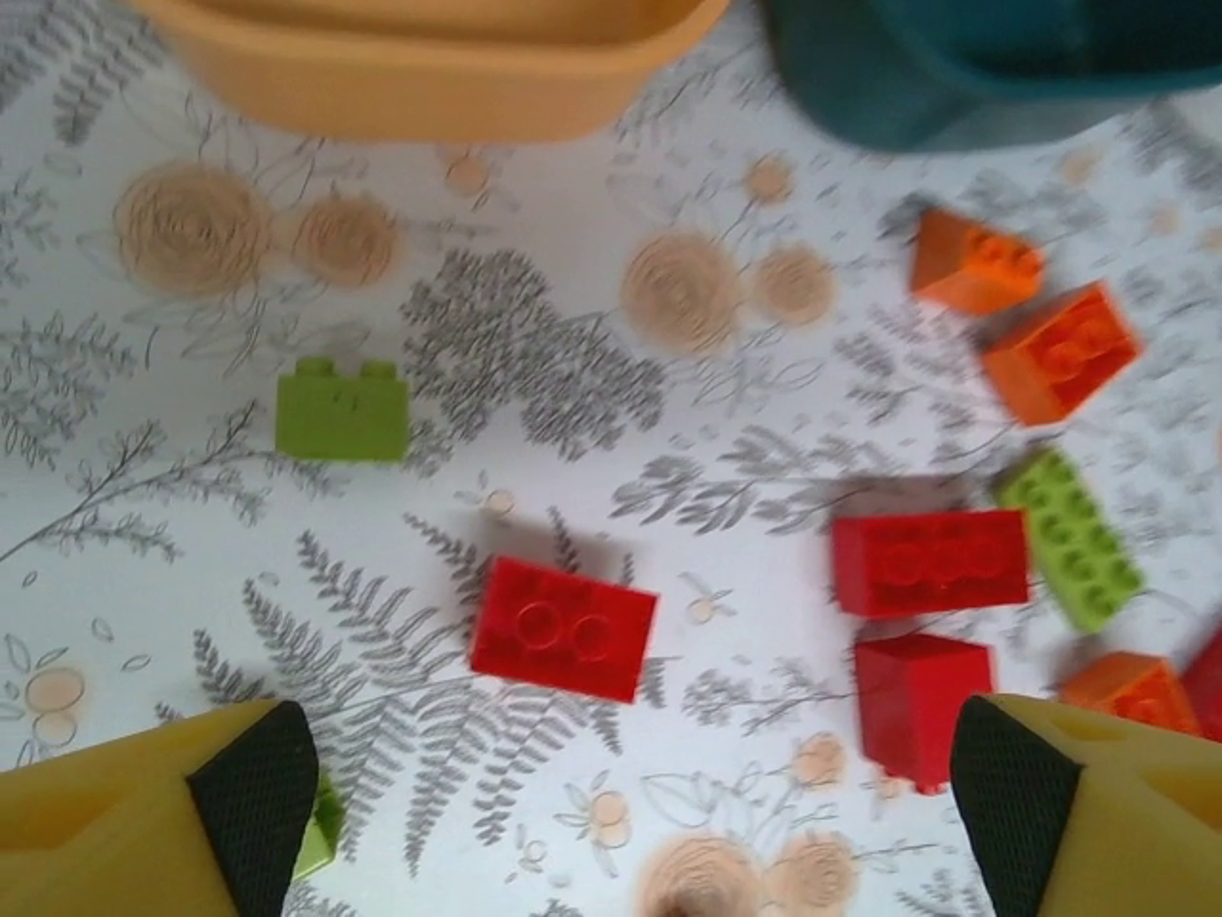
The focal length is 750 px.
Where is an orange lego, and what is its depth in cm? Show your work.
Location: (978, 268)
Edge pixels: (917, 248), (1038, 291)
Apparent size = √((1038 - 917)² + (291 - 248)²) = 128 px
Real size ≈ 4.3 cm
Distance = focal length · real size / apparent size = 750 · 4.3 / 128 = 25.2 cm
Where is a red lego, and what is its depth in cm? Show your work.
Location: (554, 629)
Edge pixels: (481, 612), (643, 649)
Apparent size = √((643 - 481)² + (649 - 612)²) = 166 px
Real size ≈ 4.7 cm
Distance = focal length · real size / apparent size = 750 · 4.7 / 166 = 21.2 cm
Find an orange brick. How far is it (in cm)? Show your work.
Location: (1045, 367)
Edge pixels: (1004, 401), (1117, 316)
Apparent size = √((1117 - 1004)² + (401 - 316)²) = 141 px
Real size ≈ 5.1 cm
Distance = focal length · real size / apparent size = 750 · 5.1 / 141 = 27.1 cm
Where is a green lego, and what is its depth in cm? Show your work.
Location: (1093, 577)
Edge pixels: (1022, 467), (1115, 611)
Apparent size = √((1115 - 1022)² + (611 - 467)²) = 171 px
Real size ≈ 6.4 cm
Distance = focal length · real size / apparent size = 750 · 6.4 / 171 = 28.1 cm
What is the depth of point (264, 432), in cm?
21.1
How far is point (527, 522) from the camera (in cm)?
22.8
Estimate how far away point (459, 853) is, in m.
0.215
